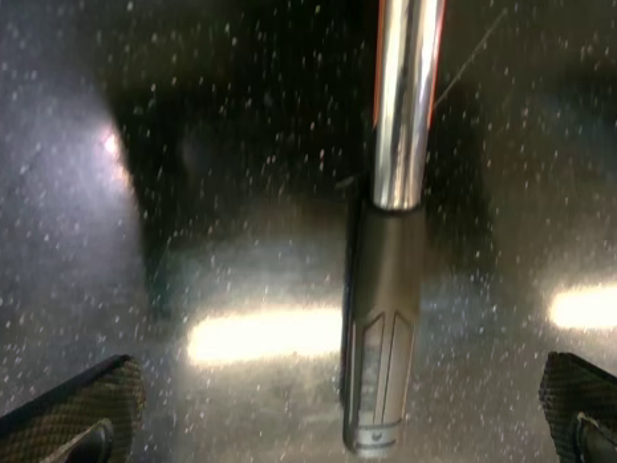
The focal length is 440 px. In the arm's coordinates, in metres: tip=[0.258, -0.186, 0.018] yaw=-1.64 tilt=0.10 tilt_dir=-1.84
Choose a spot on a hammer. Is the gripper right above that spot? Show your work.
Hammer: at (382, 316)
Spot straight below the gripper: (337, 299)
Error right in the picture ≈ 0.011 m
Error up in the picture ≈ 0.000 m
Picture right, in the arm's axes = (cos(yaw), sin(yaw)) = (cos(-1.64), sin(-1.64)) = (-0.069, -0.998)
Picture up, in the arm's axes = (-sin(yaw), cos(yaw)) = (0.998, -0.069)
Move = error right × picture right + error up × picture up = 0.011 × (-0.069, -0.998) + 0.000 × (0.998, -0.069) = (-0.001, -0.011) m
Target = tip + move = (0.258, -0.186) + (-0.001, -0.011) = (0.257, -0.197) m
Length of the move = √((-0.001)² + (-0.011)²) = 0.011 m
Lined up (within 0.02 m)? 0.011 < 0.02, so yes
